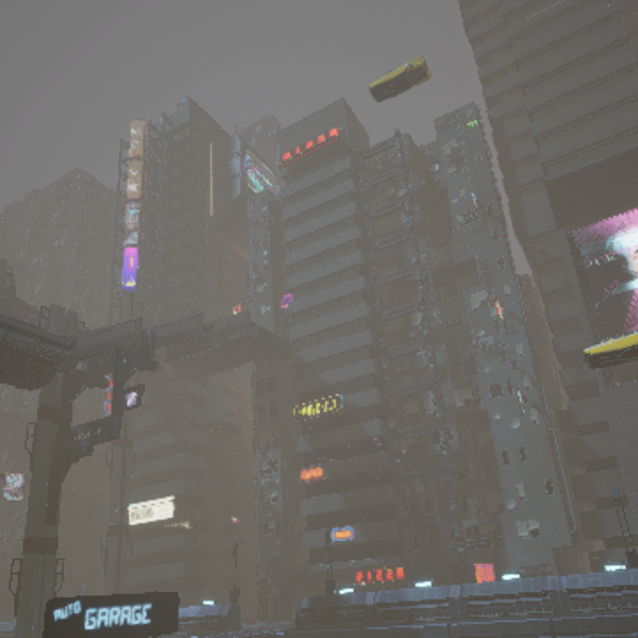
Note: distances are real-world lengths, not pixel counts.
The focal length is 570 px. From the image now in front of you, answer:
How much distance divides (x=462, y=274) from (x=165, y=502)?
4044 centimetres

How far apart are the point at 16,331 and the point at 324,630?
27228mm

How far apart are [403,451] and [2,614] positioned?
65.1m

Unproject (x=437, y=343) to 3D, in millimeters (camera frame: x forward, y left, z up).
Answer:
(53633, -11319, -2582)

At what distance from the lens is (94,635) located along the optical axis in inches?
955

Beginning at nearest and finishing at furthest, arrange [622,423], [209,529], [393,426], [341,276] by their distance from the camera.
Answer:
[622,423]
[393,426]
[341,276]
[209,529]

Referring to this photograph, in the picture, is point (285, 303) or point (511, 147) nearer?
point (511, 147)

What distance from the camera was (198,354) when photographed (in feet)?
194

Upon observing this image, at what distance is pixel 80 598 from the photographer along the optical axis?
24297 mm

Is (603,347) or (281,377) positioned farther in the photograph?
(281,377)

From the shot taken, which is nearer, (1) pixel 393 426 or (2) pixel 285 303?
(1) pixel 393 426

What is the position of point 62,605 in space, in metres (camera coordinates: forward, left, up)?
(23.52, 11.08, -12.45)

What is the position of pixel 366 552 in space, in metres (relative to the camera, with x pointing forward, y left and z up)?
(46.82, -4.14, -20.26)

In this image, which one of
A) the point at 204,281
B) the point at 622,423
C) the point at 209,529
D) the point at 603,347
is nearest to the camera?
the point at 603,347

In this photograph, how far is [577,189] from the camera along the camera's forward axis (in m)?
48.4

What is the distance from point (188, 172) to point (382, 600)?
214 ft

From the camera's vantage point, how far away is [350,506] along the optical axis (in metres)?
48.8

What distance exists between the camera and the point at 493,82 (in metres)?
64.4

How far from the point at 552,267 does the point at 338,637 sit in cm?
3698

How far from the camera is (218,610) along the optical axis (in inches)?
1644

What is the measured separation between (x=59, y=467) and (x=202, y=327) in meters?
15.7

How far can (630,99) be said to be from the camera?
4802 centimetres

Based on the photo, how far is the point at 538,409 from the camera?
1832 inches
